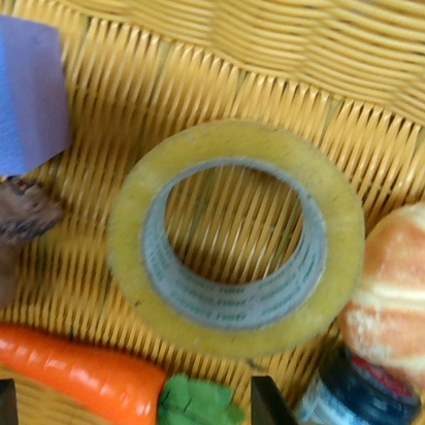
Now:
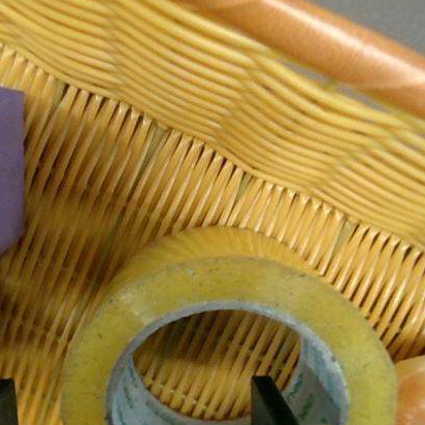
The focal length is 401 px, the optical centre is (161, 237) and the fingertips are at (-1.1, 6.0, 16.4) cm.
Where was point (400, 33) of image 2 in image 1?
out of view
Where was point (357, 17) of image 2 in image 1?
out of view
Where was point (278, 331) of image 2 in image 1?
[284, 204]
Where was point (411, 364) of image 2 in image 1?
[394, 212]
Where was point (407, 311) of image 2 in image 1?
[396, 173]
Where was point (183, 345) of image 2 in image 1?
[206, 225]
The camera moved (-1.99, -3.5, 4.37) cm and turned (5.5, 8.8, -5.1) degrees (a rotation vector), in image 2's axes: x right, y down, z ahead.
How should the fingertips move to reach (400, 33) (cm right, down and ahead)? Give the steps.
In image 1: out of view, so can't triangulate
Depth by eye ≈ 15.2 cm
Right of the camera ≈ 9.2 cm
Down from the camera ≈ -7.9 cm
From the fingertips = (right, down, depth) − fingertips = (9.2, -7.9, 15.2) − (-1.1, 6.0, 16.4) = (10.3, -13.9, -1.2) cm
Between the fingers? no
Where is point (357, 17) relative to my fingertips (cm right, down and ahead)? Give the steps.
In image 1: out of view, so can't triangulate
Depth by eye ≈ 15.1 cm
Right of the camera ≈ 7.5 cm
Down from the camera ≈ -8.4 cm
From the fingertips = (right, down, depth) − fingertips = (7.5, -8.4, 15.1) − (-1.1, 6.0, 16.4) = (8.6, -14.4, -1.3) cm
Between the fingers? no
